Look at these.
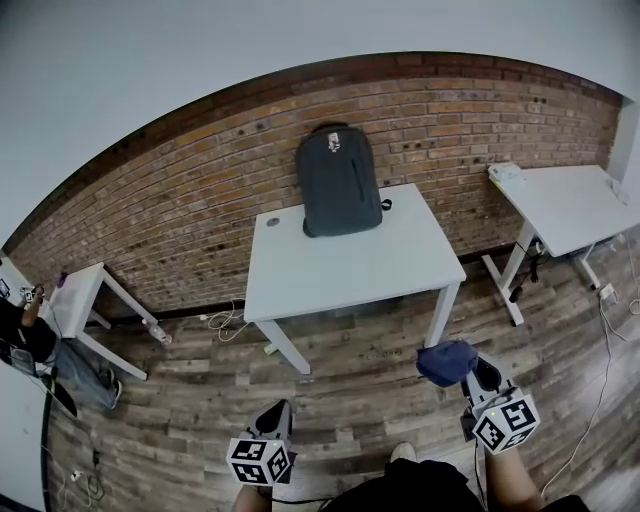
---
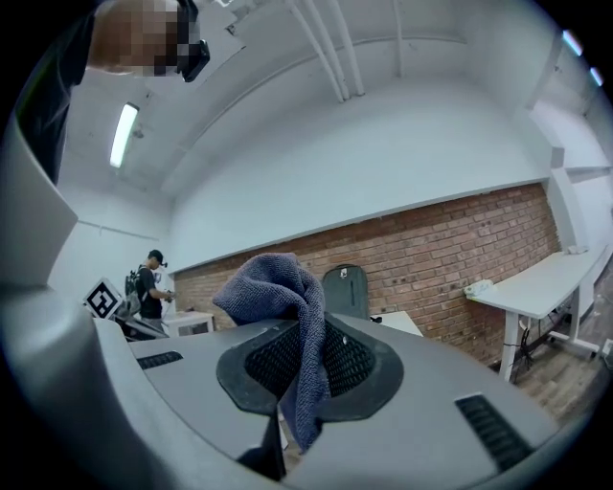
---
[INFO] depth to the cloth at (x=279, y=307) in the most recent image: 94 mm
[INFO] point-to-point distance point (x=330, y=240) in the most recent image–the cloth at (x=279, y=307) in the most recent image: 1040 mm
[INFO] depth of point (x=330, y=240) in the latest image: 1120 mm
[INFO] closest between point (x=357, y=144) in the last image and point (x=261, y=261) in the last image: Point (x=261, y=261) in the last image
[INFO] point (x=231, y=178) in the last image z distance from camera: 1604 mm
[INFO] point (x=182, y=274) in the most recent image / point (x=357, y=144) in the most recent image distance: 3237 mm
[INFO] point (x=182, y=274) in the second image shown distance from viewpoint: 2076 mm
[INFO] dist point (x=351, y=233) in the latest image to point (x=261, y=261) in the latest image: 1019 mm
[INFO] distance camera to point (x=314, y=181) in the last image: 1106 mm
